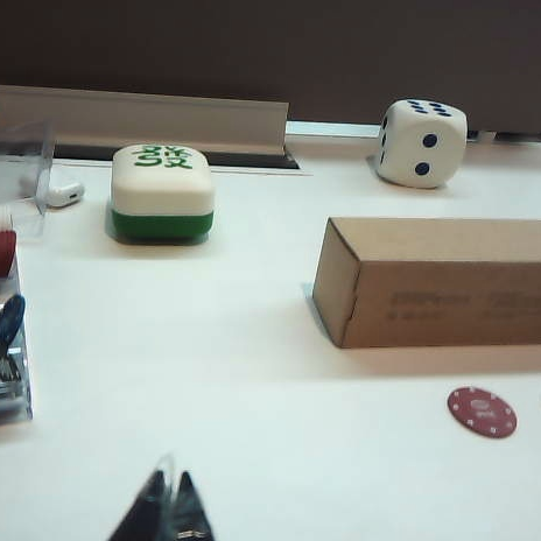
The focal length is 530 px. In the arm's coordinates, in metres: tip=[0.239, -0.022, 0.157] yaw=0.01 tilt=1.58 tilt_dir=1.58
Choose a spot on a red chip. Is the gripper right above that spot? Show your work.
Red chip: pixel (479, 410)
Going straight down, the gripper lands: below the image
Offset right in the image ≈ 0.166 m
Offset up in the image ≈ 0.175 m
Image right, in the arm's axes = (cos(yaw), sin(yaw)) = (cos(0.01), sin(0.01)) = (1.000, 0.010)
Image up, in the arm's axes = (-sin(yaw), cos(yaw)) = (-0.010, 1.000)
Move = offset right · image right + offset up · image up = 0.166 · (1.000, 0.010) + 0.175 · (-0.010, 1.000) = (0.164, 0.177) m
Target = tip + move = (0.239, -0.022) + (0.164, 0.177) = (0.403, 0.155) m
Distance to move = √(0.164² + 0.177²) = 0.241 m
Lined up (within 0.02 m)? 0.241 ≥ 0.02, so no
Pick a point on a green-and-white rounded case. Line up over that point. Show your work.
Green-and-white rounded case: pixel (161, 192)
Going straight down, the gripper lands: below the image
Offset right in the image ≈ -0.039 m
Offset up in the image ≈ 0.338 m
Image right, in the arm's axes = (cos(yaw), sin(yaw)) = (cos(0.01), sin(0.01)) = (1.000, 0.010)
Image up, in the arm's axes = (-sin(yaw), cos(yaw)) = (-0.010, 1.000)
Move = offset right · image right + offset up · image up = -0.039 · (1.000, 0.010) + 0.338 · (-0.010, 1.000) = (-0.042, 0.338) m
Target = tip + move = (0.239, -0.022) + (-0.042, 0.338) = (0.197, 0.316) m
Distance to move = √((-0.042)² + 0.338²) = 0.341 m
Lined up to begin with (within 0.02 m)? 0.341 ≥ 0.02, so no
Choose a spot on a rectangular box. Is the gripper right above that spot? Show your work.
Rectangular box: pixel (451, 281)
Going straight down, the gripper lands: below the image
Offset right in the image ≈ 0.156 m
Offset up in the image ≈ 0.232 m
Image right, in the arm's axes = (cos(yaw), sin(yaw)) = (cos(0.01), sin(0.01)) = (1.000, 0.010)
Image up, in the arm's axes = (-sin(yaw), cos(yaw)) = (-0.010, 1.000)
Move = offset right · image right + offset up · image up = 0.156 · (1.000, 0.010) + 0.232 · (-0.010, 1.000) = (0.154, 0.234) m
Target = tip + move = (0.239, -0.022) + (0.154, 0.234) = (0.393, 0.212) m
Distance to move = √(0.154² + 0.234²) = 0.280 m
Lined up (within 0.02 m)? 0.280 ≥ 0.02, so no
